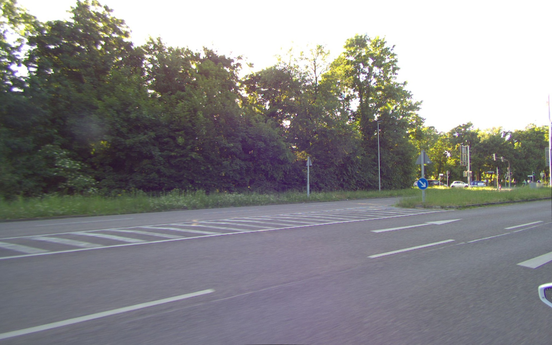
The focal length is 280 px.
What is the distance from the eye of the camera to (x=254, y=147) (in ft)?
81.4

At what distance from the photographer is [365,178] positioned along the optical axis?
114 feet

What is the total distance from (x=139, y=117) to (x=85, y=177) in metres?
5.40

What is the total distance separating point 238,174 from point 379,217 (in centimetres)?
1609

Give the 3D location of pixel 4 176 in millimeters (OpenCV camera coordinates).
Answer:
(-15431, 124, 15966)

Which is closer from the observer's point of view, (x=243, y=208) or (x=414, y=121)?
(x=243, y=208)

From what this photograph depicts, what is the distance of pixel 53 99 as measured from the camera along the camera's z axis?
70.8 ft

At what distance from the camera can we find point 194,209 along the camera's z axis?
15562 mm

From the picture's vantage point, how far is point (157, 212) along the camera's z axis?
14.2 m

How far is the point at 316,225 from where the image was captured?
8.69 metres

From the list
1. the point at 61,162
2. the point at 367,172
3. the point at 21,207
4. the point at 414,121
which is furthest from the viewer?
the point at 414,121

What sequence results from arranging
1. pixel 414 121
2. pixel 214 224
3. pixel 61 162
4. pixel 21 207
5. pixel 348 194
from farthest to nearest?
1. pixel 414 121
2. pixel 348 194
3. pixel 61 162
4. pixel 21 207
5. pixel 214 224

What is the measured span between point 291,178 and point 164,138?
39.9 ft

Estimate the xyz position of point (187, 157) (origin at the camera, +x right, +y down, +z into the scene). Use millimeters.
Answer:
(-6877, -1256, 21477)

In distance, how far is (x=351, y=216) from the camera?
10.6 m

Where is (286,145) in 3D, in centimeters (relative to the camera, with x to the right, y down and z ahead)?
(75, -255, 2543)

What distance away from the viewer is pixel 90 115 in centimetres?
2063

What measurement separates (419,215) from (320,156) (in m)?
20.6

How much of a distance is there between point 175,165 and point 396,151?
3011 cm

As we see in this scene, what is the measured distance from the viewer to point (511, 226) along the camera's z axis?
335 inches

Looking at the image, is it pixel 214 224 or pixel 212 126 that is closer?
pixel 214 224

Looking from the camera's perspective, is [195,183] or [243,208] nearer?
[243,208]

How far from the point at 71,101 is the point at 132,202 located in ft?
40.4
